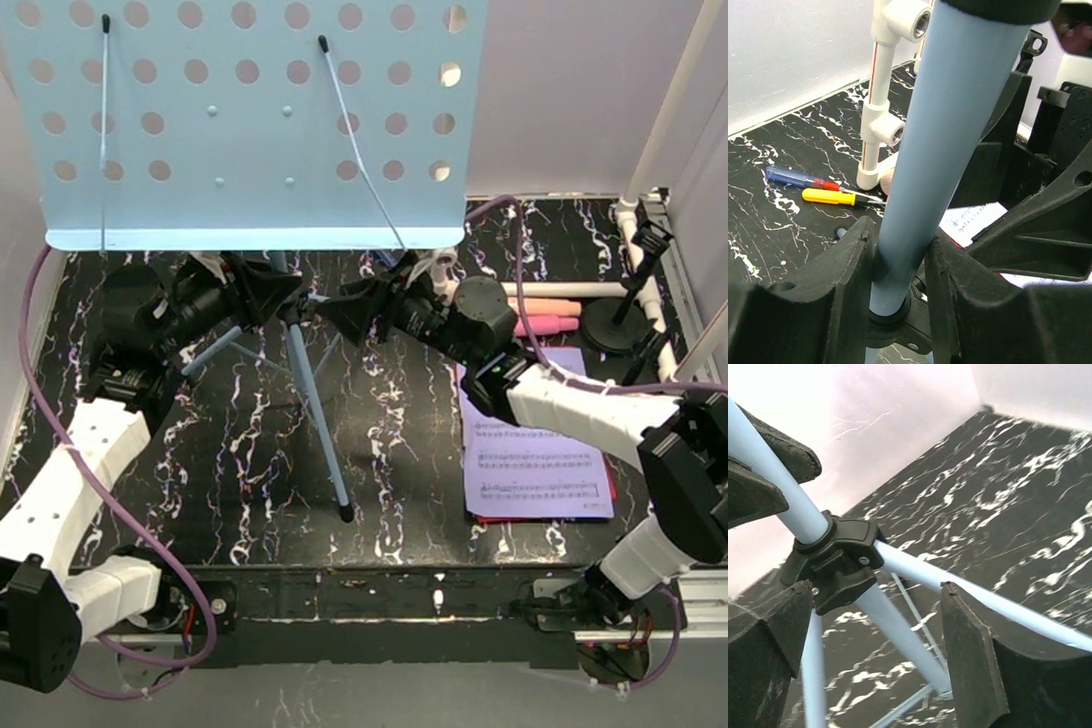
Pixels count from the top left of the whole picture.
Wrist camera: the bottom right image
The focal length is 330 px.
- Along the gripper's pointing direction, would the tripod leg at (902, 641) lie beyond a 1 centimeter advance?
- Yes
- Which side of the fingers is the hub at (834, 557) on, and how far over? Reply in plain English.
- 2 centimeters to the left to line up with the hub at (834, 557).
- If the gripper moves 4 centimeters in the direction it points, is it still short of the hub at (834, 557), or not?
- No
